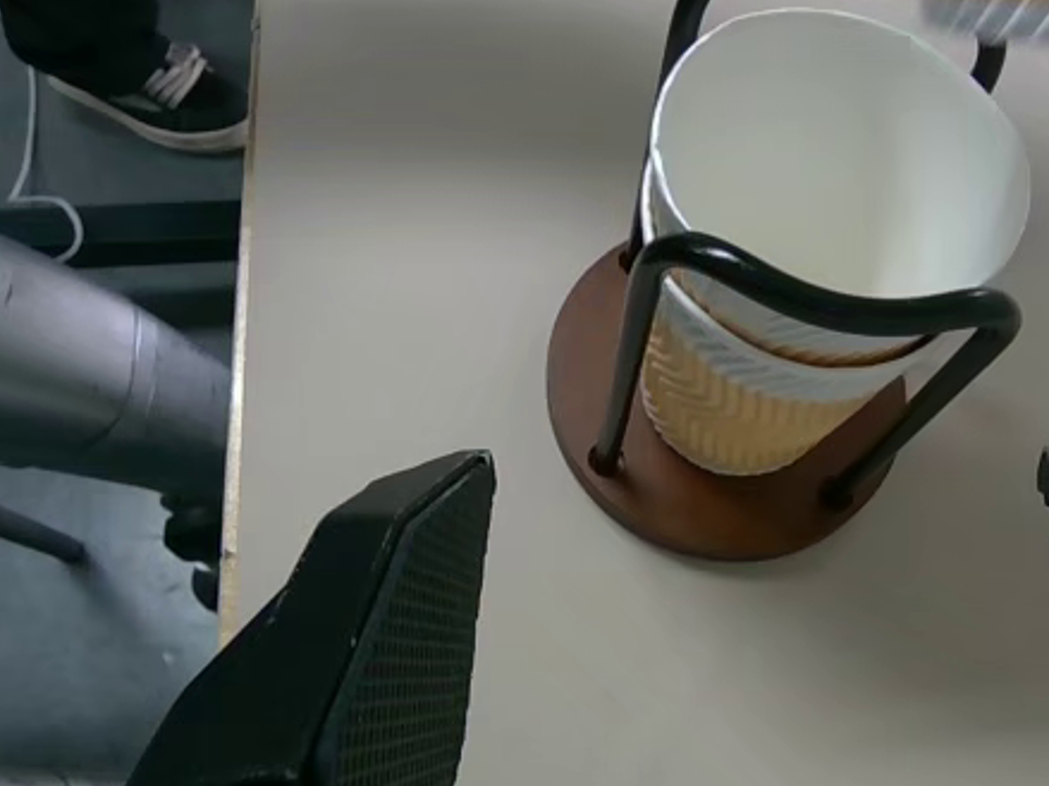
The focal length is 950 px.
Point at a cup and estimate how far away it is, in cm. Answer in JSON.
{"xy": [820, 142], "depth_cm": 21.3}
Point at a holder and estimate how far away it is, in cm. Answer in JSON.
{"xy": [689, 510], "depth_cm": 26.2}
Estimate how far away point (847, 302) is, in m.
0.16
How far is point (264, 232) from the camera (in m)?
0.29
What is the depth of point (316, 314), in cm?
27.8
